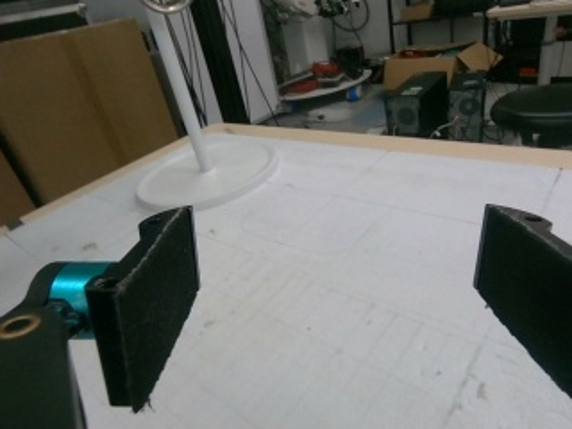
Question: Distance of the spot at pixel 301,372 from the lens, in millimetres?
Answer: Close to 257 millimetres.

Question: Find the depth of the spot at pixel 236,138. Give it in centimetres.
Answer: Maybe 69.4 centimetres.

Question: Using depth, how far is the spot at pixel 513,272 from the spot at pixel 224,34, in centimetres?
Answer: I get 164.2 centimetres.

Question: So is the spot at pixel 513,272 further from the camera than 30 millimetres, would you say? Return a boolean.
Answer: True

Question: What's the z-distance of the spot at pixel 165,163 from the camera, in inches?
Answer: That's 25.3 inches.

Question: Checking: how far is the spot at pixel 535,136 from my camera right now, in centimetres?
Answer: I'd estimate 106.3 centimetres.

